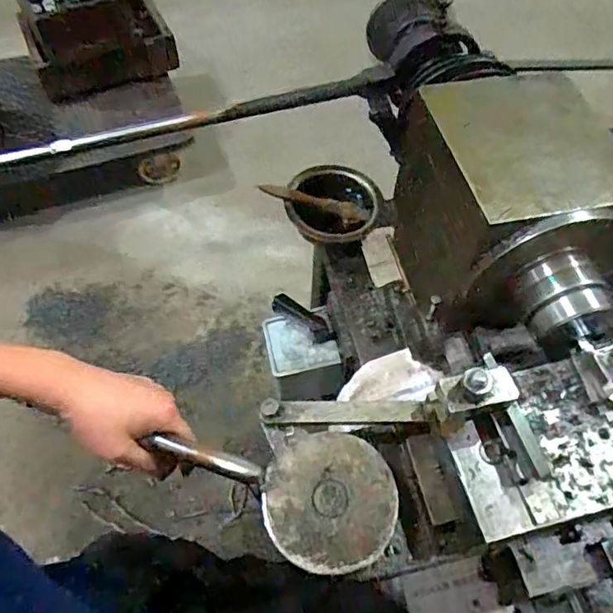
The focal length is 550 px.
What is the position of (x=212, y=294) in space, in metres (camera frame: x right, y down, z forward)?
(-0.260, -0.035, 1.534)

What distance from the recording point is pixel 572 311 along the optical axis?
0.430 metres

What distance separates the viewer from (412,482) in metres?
0.454

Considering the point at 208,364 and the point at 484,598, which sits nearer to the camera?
the point at 484,598

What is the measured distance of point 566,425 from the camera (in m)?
0.426

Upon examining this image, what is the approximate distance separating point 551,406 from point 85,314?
1.357 m

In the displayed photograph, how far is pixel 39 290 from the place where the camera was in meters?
1.565

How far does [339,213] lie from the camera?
73.3 cm

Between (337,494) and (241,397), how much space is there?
3.264 feet

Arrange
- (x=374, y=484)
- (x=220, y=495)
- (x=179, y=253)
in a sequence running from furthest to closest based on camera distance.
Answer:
(x=179, y=253), (x=220, y=495), (x=374, y=484)

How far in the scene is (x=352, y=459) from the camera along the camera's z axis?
0.441 m

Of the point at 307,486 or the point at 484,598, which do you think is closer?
the point at 307,486

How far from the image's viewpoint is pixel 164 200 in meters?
1.676

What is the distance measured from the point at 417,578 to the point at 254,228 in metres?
1.347

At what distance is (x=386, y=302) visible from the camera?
2.339ft

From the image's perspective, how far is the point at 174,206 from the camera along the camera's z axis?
166.1 cm

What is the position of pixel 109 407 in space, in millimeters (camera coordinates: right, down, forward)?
(-151, 77, 437)

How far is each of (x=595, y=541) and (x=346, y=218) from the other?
0.459 meters

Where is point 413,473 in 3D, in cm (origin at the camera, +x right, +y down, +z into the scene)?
(8.8, 13.5, 45.6)

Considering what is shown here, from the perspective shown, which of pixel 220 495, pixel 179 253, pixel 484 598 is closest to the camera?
pixel 484 598

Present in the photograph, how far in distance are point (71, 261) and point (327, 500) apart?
1402 millimetres

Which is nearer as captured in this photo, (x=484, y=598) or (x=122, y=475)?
(x=484, y=598)

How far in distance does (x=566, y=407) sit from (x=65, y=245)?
1.527 metres
